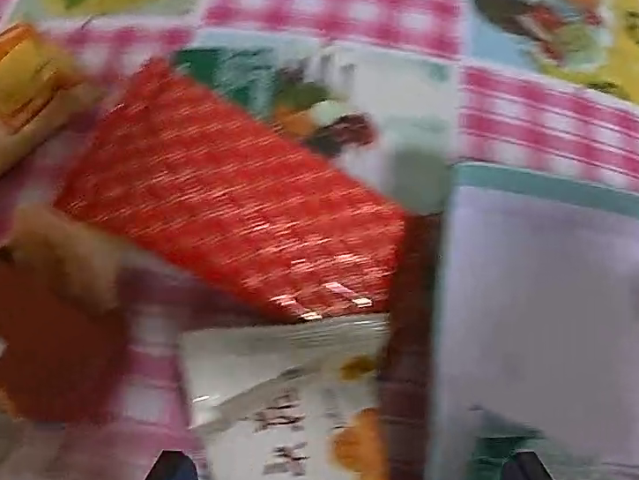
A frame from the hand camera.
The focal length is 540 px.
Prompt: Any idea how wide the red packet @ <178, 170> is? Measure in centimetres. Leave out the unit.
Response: 5

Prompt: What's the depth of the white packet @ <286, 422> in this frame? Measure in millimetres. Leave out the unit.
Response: 159

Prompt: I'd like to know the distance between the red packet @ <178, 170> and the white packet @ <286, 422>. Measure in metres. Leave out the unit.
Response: 0.08

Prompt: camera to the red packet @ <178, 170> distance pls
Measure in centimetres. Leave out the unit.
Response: 16

